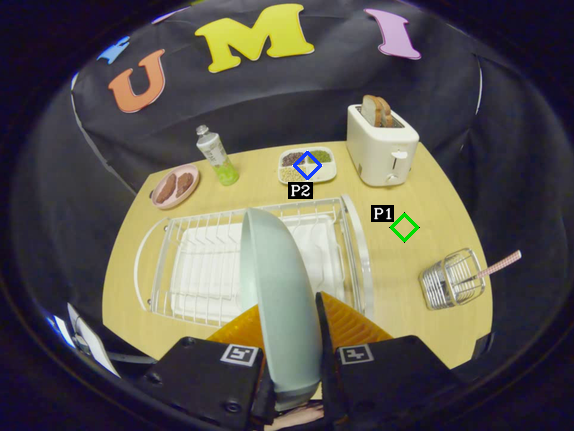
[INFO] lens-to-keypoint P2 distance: 22.0 inches.
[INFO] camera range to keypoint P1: 14.9 inches.
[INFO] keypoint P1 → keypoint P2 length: 13.4 inches.
